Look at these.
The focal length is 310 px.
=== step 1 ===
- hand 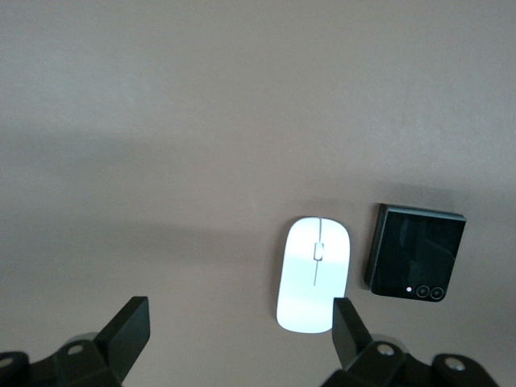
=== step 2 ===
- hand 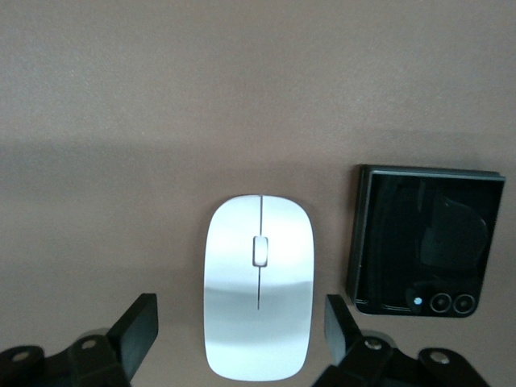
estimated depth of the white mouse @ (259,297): 0.159 m
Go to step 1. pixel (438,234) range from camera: 0.273 m
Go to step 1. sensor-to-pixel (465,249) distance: 0.290 m
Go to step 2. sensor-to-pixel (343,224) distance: 0.178 m
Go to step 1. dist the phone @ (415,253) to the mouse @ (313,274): 0.094 m
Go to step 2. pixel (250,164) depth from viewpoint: 0.171 m
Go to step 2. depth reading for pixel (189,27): 0.158 m
